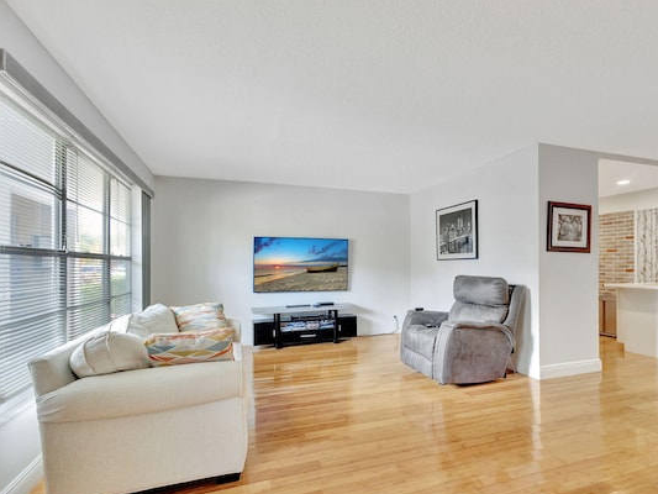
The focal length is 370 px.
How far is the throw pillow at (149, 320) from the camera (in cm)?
269.4
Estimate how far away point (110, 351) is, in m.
1.746
